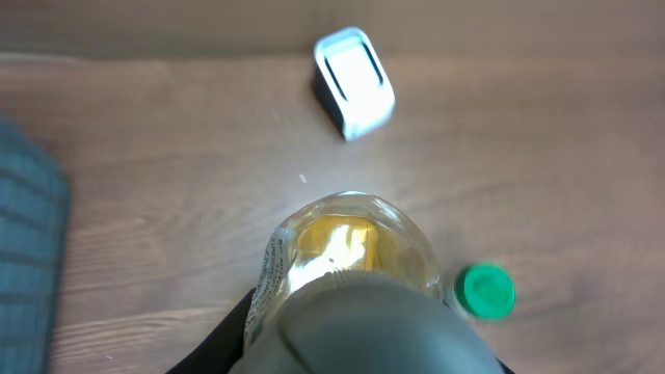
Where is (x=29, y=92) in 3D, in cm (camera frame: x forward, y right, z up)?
(47.9, -43.6, 13.6)

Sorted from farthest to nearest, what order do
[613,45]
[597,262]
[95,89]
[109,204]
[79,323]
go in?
[613,45] → [597,262] → [95,89] → [109,204] → [79,323]

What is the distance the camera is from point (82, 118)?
0.48 m

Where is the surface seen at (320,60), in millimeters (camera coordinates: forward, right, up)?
(466, -18, 176)

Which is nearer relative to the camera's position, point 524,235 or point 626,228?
point 524,235

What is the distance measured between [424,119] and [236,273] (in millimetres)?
382

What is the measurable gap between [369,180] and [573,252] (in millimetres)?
346

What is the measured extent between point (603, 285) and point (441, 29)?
1.580ft

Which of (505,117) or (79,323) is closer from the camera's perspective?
(79,323)

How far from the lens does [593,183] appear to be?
0.58m

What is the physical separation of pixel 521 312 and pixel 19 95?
2.574 ft

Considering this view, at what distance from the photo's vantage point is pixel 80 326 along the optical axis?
15.59 inches

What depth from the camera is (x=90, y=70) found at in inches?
19.90

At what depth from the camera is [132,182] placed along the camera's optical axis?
1.510 feet

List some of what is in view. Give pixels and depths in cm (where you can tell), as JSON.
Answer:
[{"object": "scanner", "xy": [355, 81], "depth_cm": 48.1}, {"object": "container", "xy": [353, 244]}]

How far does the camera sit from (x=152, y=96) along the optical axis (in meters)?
0.51

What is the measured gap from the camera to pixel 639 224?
56.7cm

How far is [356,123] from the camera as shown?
1.614 ft
